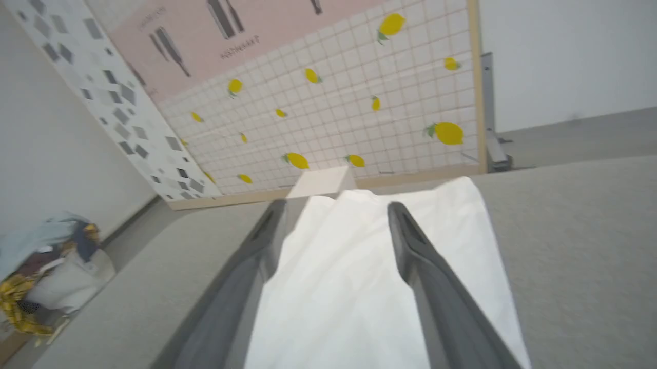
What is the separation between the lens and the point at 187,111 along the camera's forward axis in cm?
112.2

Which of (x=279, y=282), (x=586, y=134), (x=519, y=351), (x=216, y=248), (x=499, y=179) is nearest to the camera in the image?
(x=519, y=351)

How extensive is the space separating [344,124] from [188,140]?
0.814 metres

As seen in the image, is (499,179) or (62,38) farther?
(62,38)

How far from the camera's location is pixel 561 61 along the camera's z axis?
724 mm

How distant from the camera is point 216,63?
0.922 meters

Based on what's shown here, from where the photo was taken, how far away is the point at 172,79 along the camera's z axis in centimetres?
102.9

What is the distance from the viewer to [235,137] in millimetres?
1133

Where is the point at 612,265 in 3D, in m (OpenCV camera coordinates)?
(0.249, 0.071, 0.211)

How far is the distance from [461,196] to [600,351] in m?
0.205

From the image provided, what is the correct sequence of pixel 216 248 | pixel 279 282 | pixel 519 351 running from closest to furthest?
pixel 519 351 < pixel 279 282 < pixel 216 248

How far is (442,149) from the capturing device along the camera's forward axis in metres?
0.860

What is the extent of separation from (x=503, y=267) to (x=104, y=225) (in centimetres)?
228.0

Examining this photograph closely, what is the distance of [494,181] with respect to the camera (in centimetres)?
36.1

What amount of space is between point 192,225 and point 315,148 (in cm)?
56.2

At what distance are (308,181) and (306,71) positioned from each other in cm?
42.2

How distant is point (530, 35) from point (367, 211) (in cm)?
78.2

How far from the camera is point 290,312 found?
0.282m

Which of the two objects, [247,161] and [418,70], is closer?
[418,70]

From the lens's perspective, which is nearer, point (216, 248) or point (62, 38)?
point (216, 248)

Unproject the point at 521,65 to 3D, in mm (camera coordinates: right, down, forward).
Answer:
(595, -371, 764)

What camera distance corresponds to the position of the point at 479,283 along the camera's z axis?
24.1 cm

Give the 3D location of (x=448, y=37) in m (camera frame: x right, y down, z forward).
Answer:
(0.318, -0.394, 0.664)
